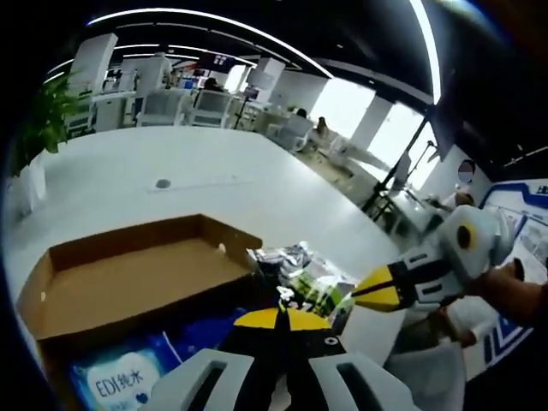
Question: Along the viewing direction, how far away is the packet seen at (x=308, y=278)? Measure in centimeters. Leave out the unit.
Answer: 17.0

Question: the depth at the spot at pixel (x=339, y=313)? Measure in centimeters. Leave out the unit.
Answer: 16.3

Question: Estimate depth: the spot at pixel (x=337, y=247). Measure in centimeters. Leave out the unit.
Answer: 46.1

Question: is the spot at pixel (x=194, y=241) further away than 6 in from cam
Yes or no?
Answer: Yes.

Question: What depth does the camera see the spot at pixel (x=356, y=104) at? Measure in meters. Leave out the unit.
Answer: 3.575

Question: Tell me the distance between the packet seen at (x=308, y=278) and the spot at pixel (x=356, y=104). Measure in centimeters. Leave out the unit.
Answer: 496.4

